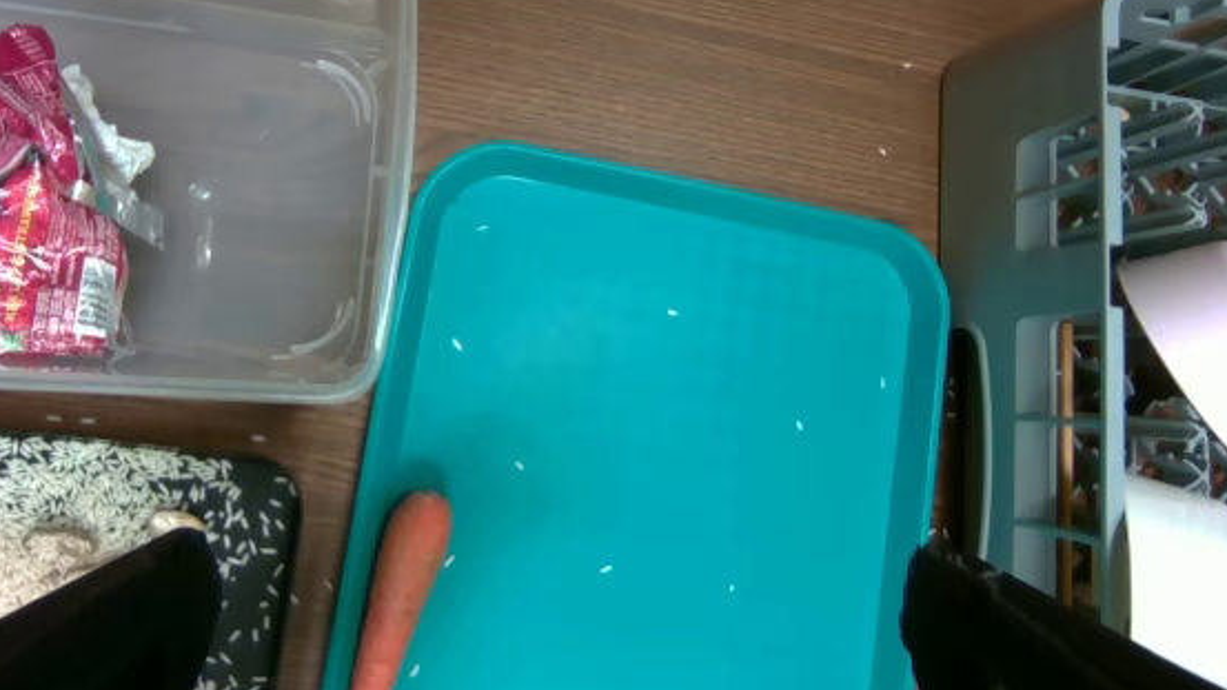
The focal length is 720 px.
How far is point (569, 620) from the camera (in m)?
0.36
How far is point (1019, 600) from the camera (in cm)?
7.5
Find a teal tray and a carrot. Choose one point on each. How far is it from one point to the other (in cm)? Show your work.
Teal tray: at (657, 400), depth ≈ 38.4 cm
Carrot: at (420, 524), depth ≈ 33.0 cm
Difference in the image plane ≈ 12.6 cm
Depth difference = 38.4 − 33.0 = 5.4 cm
Straight-line distance = √(difference in the image plane² + depth difference²) = √(12.6² + 5.4²) = 13.7 cm
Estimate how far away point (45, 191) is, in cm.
28.1
